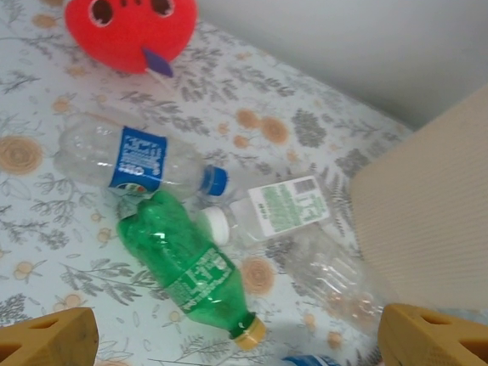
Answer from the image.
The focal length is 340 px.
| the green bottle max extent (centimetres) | 15.7 |
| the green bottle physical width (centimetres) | 5.8 |
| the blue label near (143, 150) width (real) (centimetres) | 3.9 |
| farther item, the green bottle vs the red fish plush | red fish plush |
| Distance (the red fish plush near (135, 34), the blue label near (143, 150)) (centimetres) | 11.7 |
